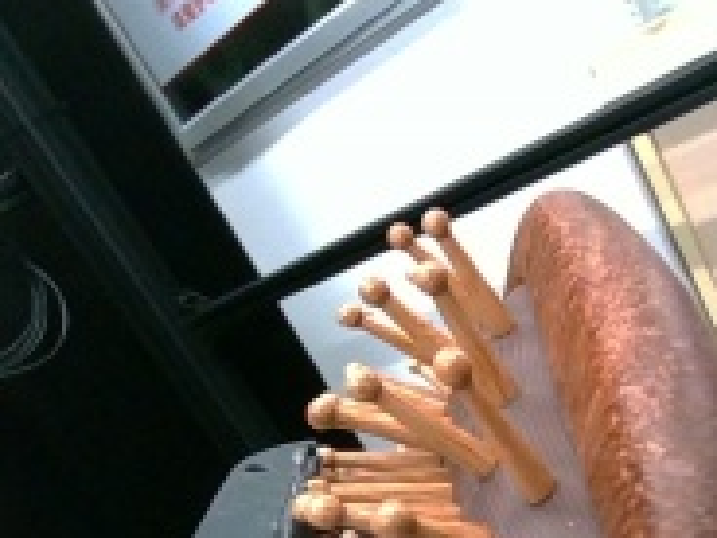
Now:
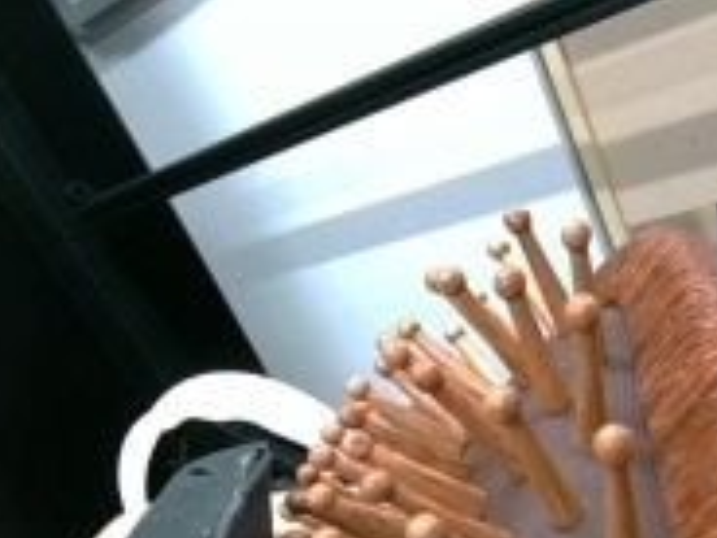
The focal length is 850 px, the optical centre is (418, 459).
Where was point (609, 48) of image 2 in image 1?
[700, 133]
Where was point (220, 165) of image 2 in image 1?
[325, 268]
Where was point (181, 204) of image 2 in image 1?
[290, 306]
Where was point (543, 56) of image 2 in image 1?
[634, 147]
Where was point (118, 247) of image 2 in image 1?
[228, 351]
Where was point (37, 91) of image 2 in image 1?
[154, 212]
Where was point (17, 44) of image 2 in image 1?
[137, 172]
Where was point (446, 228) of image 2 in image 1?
hidden
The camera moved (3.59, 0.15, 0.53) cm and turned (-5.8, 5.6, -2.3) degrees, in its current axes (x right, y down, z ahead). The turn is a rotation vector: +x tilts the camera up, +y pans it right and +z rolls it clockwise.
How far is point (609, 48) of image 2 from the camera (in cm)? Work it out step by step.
Match in image 1: (700, 133)
Lens distortion: small
Without the rotation = (700, 133) rotated by (5.8, -5.6, 2.3) degrees = (635, 51)
Shift in x = 635 - 609 = 26 px
Pixels from centre = 635 - 418 = 217 px
Depth = (focal length * move right - pixels from centre * move ahead) / shift = (850 * 3.59 - 217 * 0.53) / 26 = (3051.5 - 115.01) / 26 = 2936.49 / 26 = 112.9 cm
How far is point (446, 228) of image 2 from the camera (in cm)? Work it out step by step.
Match in image 1: hidden, so can't triangulate
Estimated depth: about 139.5 cm
